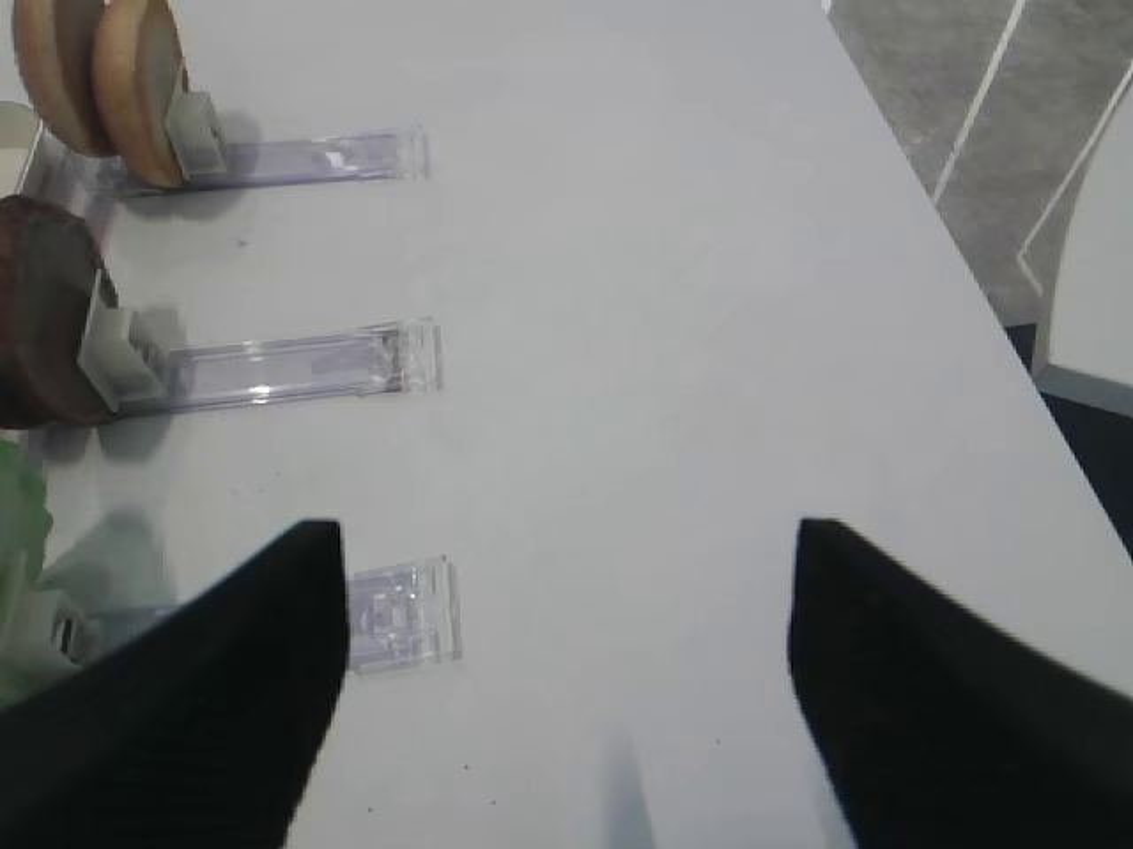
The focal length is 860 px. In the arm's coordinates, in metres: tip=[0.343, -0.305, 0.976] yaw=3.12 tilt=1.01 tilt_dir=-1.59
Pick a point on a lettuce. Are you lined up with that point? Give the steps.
Lettuce: pixel (15, 533)
Spot straight below the gripper: (565, 839)
Error right in the image ≈ -0.183 m
Error up in the image ≈ 0.082 m
Image right, in the arm's axes = (cos(yaw), sin(yaw)) = (cos(3.12), sin(3.12)) = (-1.000, 0.022)
Image up, in the arm's axes = (-sin(yaw), cos(yaw)) = (-0.022, -1.000)
Move = error right × image right + error up × image up = -0.183 × (-1.000, 0.022) + 0.082 × (-0.022, -1.000) = (0.181, -0.086) m
Goal = tip + move = (0.343, -0.305) + (0.181, -0.086) = (0.524, -0.391) m
Length of the move = √(0.181² + (-0.086)²) = 0.200 m
Lined up (within 0.02 m)? 0.200 ≥ 0.02, so no
